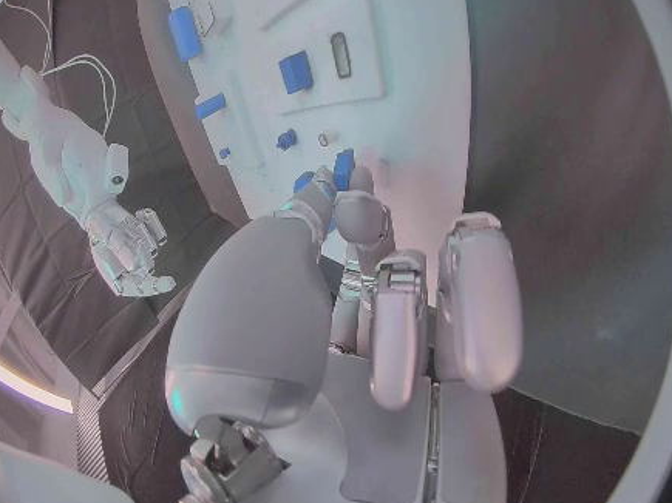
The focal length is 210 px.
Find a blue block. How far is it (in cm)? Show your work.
Position in the image: (294, 68)
Opposite edges: (291, 56), (301, 88)
Size in pixels = √((301 − 291)² + (88 − 56)²) = 34 px
True size ≈ 2.0 cm
Depth = focal length × true size ÷ size in pixels = 210 × 2.0 ÷ 34 = 12.4 cm
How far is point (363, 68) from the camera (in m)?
0.11
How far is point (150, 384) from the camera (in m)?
0.73
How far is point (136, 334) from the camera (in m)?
0.86
